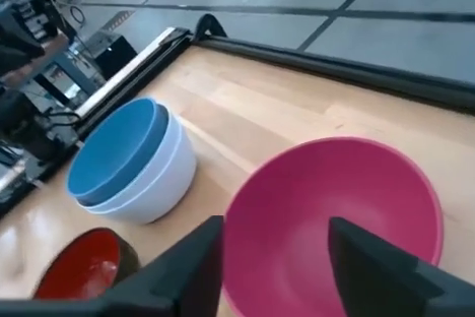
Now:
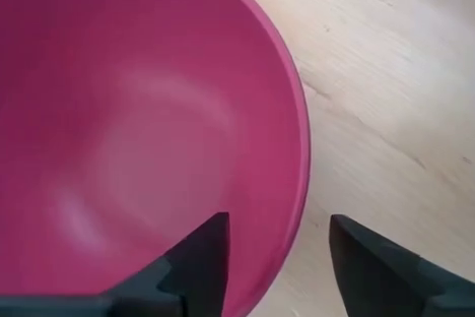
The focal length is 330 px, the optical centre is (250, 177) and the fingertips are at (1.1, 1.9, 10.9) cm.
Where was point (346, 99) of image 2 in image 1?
[472, 223]
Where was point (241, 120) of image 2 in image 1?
[391, 219]
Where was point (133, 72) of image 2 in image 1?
[327, 198]
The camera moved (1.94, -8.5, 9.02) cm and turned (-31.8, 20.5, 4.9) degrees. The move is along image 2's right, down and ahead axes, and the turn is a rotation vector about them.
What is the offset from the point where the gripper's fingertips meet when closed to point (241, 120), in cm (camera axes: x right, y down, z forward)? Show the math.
Same point in image 1: (391, 219)
Lens distortion: small
Without the rotation = (391, 219) rotated by (31.8, -20.5, -4.9) degrees = (264, 21)
Shift in y = 21 − 120 = -99 px
Pixels from centre = 21 − 177 = -156 px
Depth = (focal length × move down − pixels from centre × move ahead) / shift = (330 × (-8.5) − (-156) × 9.02) / (-99) = (-2805 − (-1407.12)) / (-99) = -1397.88 / (-99) = 14.1 cm
Right of the camera = (x − centre x) × depth / focal length = (241 − 250) × 14.1 / 330 = -0.4 cm
Down from the camera = (y − centre y) × depth / focal length = (120 − 177) × 14.1 / 330 = -2.4 cm
From the fingertips = (right, down, depth) − fingertips = (-0.4, -2.4, 14.1) − (1.1, 1.9, 10.9) = (-1.5, -4.3, 3.2) cm
Between the fingers? no
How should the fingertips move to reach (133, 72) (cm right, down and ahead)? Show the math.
Same point in image 1: (327, 198)
Lens distortion: small
Without the rotation = (327, 198) rotated by (31.8, -20.5, -4.9) degrees = (199, -2)
Shift in y = -2 − 72 = -74 px
Pixels from centre = -2 − 177 = -179 px
Depth = (focal length × move down − pixels from centre × move ahead) / shift = (330 × (-8.5) − (-179) × 9.02) / (-74) = (-2805 − (-1614.58)) / (-74) = -1190.42 / (-74) = 16.1 cm
Right of the camera = (x − centre x) × depth / focal length = (133 − 250) × 16.1 / 330 = -5.7 cm
Down from the camera = (y − centre y) × depth / focal length = (72 − 177) × 16.1 / 330 = -5.1 cm
From the fingertips = (right, down, depth) − fingertips = (-5.7, -5.1, 16.1) − (1.1, 1.9, 10.9) = (-6.8, -7.0, 5.2) cm
Between the fingers? no
